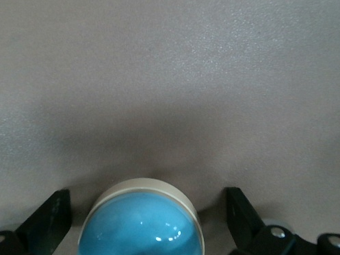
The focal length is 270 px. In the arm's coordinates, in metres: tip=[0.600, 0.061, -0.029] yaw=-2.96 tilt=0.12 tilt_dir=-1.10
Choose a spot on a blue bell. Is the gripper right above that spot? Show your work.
Blue bell: pixel (142, 225)
Where the gripper would land: (148, 191)
Offset right in the picture ≈ 0.002 m
Offset up in the picture ≈ 0.003 m
Picture right, in the arm's axes = (cos(yaw), sin(yaw)) = (cos(-2.96), sin(-2.96)) = (-0.984, -0.181)
Picture up, in the arm's axes = (-sin(yaw), cos(yaw)) = (0.181, -0.984)
Move = offset right * picture right + offset up * picture up = 0.002 * (-0.984, -0.181) + 0.003 * (0.181, -0.984) = (-0.001, -0.003) m
Goal = tip + move = (0.600, 0.061) + (-0.001, -0.003) = (0.599, 0.058) m
Distance to move = sqrt((-0.001)^2 + (-0.003)^2) = 0.003 m
Lined up (within 0.02 m)? 0.003 < 0.02, so yes
